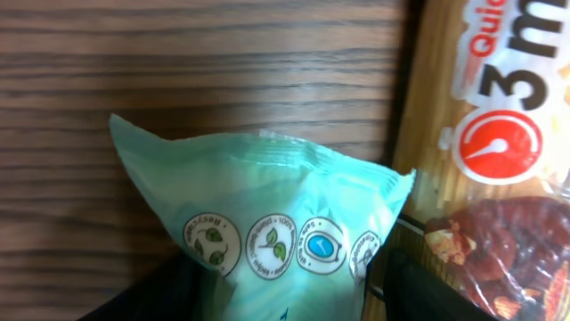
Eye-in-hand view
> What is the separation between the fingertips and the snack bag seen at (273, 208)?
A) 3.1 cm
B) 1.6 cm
A
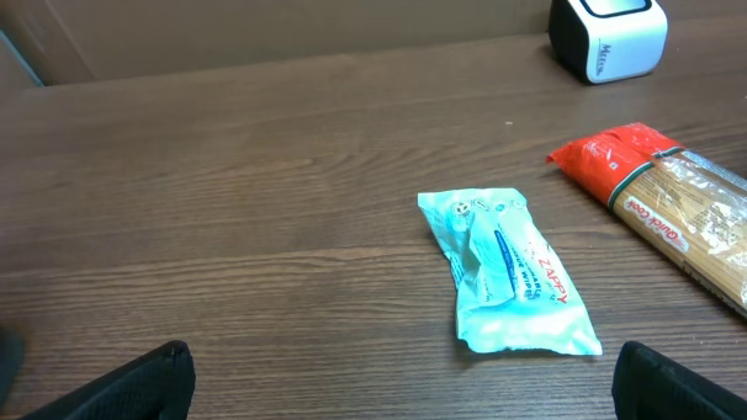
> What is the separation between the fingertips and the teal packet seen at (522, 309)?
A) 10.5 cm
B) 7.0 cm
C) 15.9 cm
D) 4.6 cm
C
